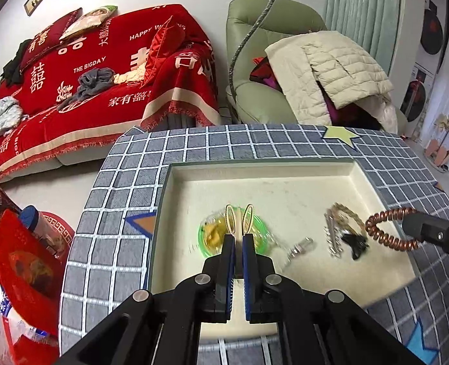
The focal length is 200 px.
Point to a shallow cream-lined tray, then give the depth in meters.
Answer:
[359,175], 0.263 meters

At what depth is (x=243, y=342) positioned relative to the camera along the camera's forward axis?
0.139 m

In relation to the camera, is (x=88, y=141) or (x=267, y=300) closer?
(x=267, y=300)

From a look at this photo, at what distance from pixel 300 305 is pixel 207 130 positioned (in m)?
0.360

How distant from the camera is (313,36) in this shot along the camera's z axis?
1.997ft

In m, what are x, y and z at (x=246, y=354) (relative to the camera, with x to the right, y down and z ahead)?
(0.016, 0.156, 0.131)

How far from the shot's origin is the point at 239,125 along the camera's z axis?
39.4cm

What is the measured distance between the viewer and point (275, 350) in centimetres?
13.2

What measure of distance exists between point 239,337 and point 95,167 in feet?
4.492

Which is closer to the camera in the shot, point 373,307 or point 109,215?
point 373,307

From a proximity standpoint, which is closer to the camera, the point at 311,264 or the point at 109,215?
the point at 311,264

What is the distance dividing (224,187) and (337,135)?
29.7cm

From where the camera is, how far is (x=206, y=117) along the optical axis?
839 mm

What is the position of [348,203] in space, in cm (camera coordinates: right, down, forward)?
(18.2, 2.9, 25.2)

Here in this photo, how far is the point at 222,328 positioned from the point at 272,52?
0.895 m

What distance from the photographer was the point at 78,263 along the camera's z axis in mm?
187

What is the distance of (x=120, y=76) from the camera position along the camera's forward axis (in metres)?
1.041

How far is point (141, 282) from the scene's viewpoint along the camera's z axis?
0.182 m
